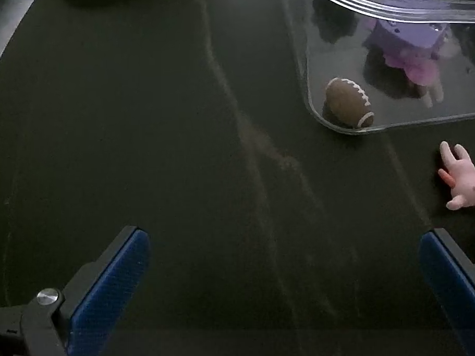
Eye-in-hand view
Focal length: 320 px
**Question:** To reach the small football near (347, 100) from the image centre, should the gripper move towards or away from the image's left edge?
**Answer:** away from

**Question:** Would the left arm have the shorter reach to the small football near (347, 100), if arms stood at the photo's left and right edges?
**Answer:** no

